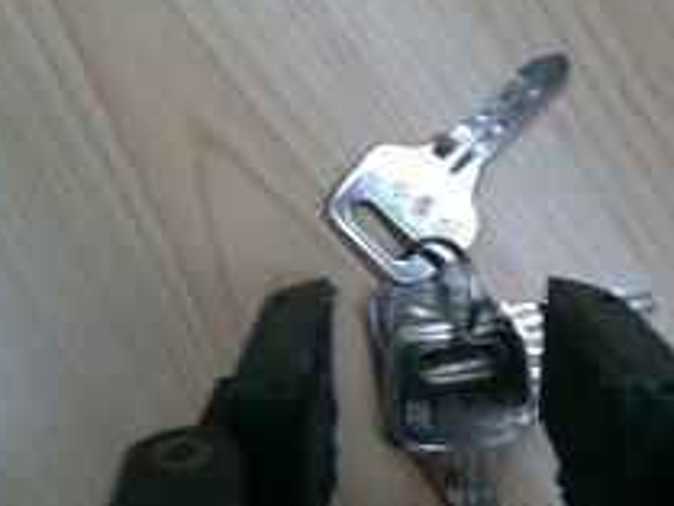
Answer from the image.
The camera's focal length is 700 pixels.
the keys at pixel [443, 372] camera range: 117 millimeters.
